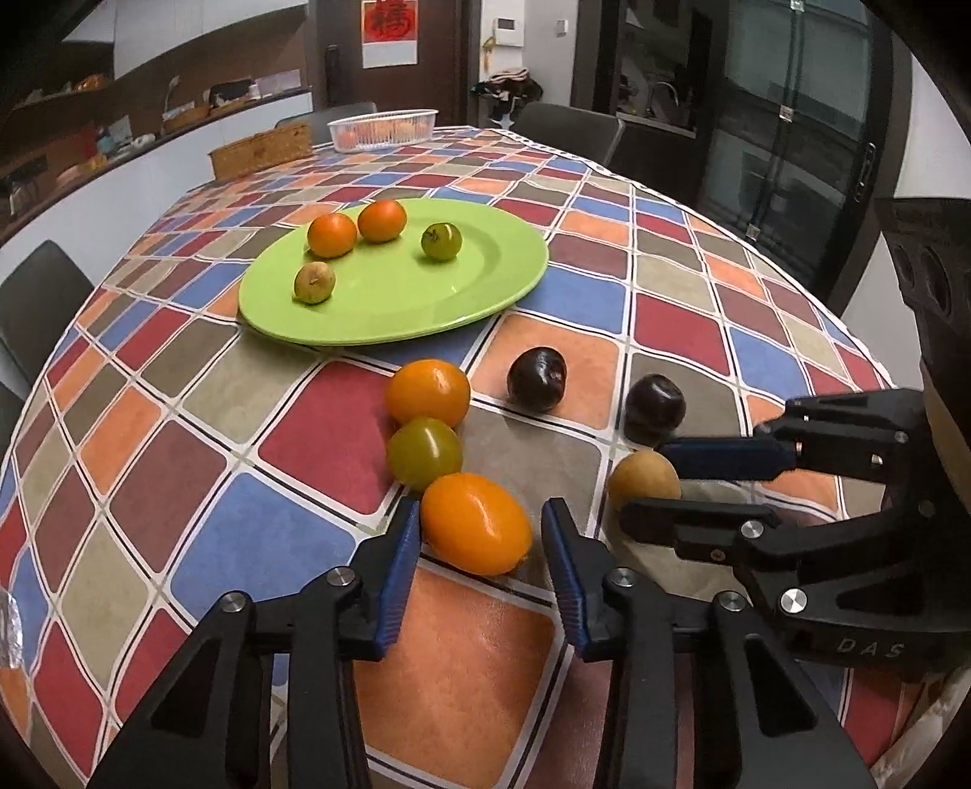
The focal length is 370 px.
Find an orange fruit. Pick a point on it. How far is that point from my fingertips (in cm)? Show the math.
Where the fingertips would meet: pixel (481, 510), depth ≈ 13.1 cm
Orange fruit: pixel (429, 387), depth ≈ 14.5 cm
Forward = object depth - fingertip depth = 14.5 - 13.1 = 1.4 cm
Right of the fingertips ≈ -2.0 cm
Down from the fingertips ≈ -4.5 cm
Distance = sqrt(forward^2 + right^2 + down^2) = sqrt(1.4^2 + (-2.0)^2 + (-4.5)^2) = 5.1 cm
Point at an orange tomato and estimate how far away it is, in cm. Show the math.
Pixel: (473, 521)
Opposite edges: (429, 485), (518, 563)
Apparent size = sqrt((518 - 429)^2 + (563 - 485)^2) = 118 px
True size ≈ 3.7 cm
Depth = focal length * true size / apparent size = 370 * 3.7 / 118 = 11.6 cm
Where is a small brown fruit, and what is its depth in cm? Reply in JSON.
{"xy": [315, 280], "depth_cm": 20.1}
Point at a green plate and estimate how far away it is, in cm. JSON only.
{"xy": [389, 294], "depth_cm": 22.3}
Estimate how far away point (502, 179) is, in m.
0.43
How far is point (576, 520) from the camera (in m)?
0.14
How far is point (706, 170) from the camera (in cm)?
101.6
